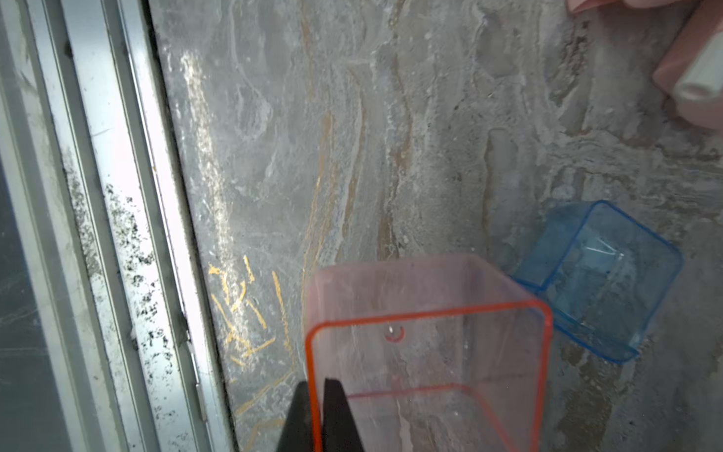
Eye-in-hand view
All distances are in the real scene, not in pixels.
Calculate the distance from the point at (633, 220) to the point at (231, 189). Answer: Approximately 21 cm
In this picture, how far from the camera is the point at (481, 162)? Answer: Approximately 18 cm
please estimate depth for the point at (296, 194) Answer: Approximately 17 cm
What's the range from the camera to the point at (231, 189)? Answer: Approximately 17 cm
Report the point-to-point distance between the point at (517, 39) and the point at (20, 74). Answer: Approximately 25 cm
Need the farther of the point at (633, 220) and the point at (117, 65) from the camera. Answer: The point at (633, 220)
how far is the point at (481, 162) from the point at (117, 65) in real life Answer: Approximately 19 cm
